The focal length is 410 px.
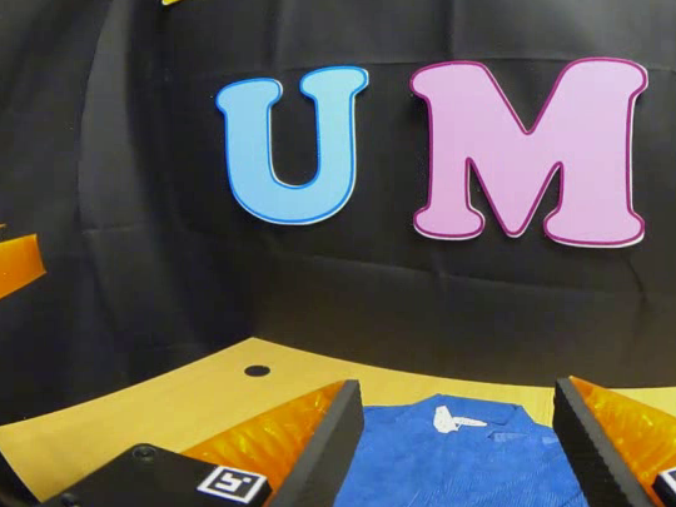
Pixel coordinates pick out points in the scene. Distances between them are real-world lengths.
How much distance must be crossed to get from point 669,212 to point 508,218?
0.812 ft

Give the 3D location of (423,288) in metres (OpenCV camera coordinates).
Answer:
(0.145, 0.070, 0.682)

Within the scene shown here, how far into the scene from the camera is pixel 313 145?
27.48 inches

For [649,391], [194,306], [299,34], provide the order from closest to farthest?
[649,391] < [299,34] < [194,306]

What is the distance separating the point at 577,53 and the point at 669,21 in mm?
169

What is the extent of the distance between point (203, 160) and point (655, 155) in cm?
84.4

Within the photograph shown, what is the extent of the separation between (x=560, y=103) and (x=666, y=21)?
24.1cm

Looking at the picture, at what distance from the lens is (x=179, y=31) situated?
2.514 feet

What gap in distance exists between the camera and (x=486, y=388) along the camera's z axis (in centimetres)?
66.9

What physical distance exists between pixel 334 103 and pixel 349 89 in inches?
1.49

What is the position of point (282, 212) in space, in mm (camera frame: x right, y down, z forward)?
(-108, -86, 762)

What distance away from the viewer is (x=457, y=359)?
70.5cm

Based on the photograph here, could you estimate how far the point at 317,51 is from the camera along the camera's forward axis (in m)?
0.649

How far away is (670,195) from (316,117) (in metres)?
0.599

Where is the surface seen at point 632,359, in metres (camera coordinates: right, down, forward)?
(0.480, 0.226, 0.529)

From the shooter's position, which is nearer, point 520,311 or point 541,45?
point 541,45

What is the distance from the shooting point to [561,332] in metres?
0.580

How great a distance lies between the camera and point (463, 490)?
396mm

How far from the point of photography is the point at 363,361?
2.694ft

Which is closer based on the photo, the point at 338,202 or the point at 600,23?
the point at 600,23

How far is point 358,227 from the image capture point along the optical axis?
0.704 m

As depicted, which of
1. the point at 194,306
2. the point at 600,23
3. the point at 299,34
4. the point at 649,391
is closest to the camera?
the point at 600,23

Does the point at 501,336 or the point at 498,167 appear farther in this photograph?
the point at 501,336
